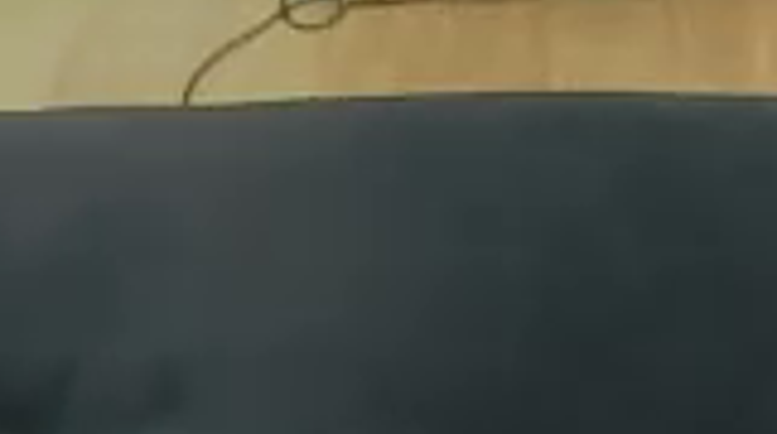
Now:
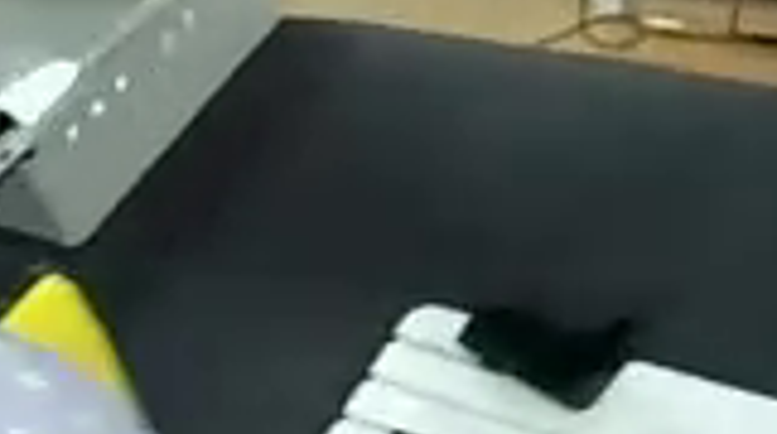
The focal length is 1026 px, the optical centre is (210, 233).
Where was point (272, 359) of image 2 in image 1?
out of view
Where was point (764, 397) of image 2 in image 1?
out of view
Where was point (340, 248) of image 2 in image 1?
out of view
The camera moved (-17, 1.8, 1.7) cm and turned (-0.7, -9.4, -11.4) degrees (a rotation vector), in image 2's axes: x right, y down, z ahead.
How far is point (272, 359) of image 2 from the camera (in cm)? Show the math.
Match in image 1: out of view, so can't triangulate
Depth by eye ≈ 41.6 cm
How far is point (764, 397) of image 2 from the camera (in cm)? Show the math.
Match in image 1: out of view, so can't triangulate
Depth by eye ≈ 31.8 cm
